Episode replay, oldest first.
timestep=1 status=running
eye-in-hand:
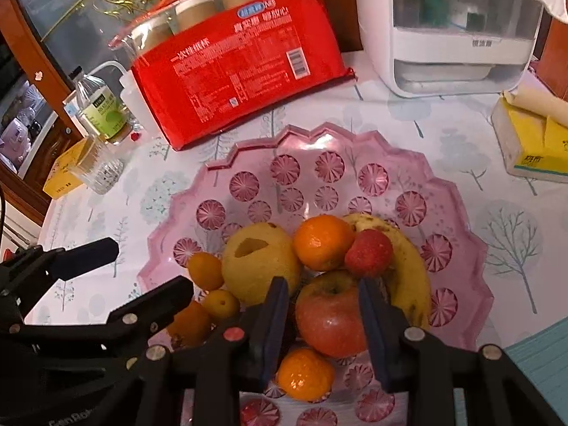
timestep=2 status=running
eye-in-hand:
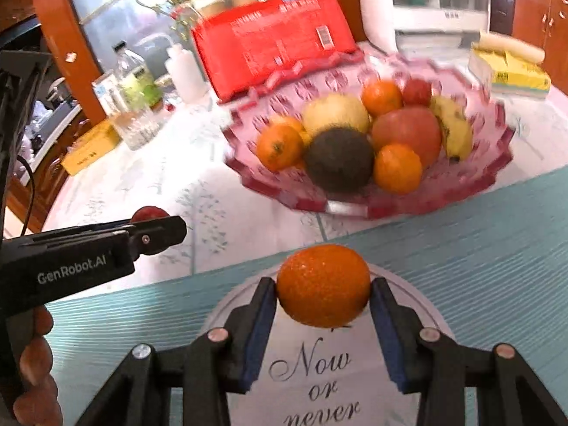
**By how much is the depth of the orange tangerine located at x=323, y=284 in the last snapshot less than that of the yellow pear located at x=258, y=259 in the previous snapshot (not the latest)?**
8.5cm

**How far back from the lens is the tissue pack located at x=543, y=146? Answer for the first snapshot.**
21.4cm

